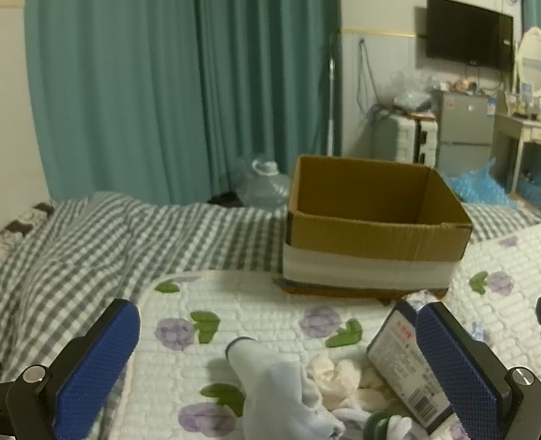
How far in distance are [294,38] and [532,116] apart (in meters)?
1.63

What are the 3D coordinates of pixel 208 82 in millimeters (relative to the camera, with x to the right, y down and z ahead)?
(-382, -836, 1915)

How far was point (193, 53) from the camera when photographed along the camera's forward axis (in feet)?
5.79

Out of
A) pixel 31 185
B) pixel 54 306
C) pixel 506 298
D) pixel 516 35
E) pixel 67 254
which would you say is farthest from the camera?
pixel 516 35

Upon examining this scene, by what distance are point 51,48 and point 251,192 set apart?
1.09 metres

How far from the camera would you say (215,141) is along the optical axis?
2.08 metres

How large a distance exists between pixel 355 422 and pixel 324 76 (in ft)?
6.79

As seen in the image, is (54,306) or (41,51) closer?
(54,306)

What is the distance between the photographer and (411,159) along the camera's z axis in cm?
171.1

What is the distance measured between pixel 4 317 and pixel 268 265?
1.275 feet

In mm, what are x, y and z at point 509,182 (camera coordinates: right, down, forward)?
(1535, -228, 1757)

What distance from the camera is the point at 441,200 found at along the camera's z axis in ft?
1.38

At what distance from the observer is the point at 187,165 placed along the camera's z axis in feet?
5.76

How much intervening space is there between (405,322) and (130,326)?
9.25 inches

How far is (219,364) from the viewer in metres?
0.31

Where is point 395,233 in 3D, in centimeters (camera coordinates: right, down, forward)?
(12.7, 1.5, 32.8)

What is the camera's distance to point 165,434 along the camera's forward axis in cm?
22.6

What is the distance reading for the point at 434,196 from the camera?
45.0 centimetres

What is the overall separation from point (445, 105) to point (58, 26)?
1.79 meters

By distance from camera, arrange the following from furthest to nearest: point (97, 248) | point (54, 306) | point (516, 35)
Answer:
point (516, 35), point (97, 248), point (54, 306)

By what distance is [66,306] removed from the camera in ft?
0.98

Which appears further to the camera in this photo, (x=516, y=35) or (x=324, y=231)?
(x=516, y=35)

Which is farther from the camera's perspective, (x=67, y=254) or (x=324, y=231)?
(x=67, y=254)
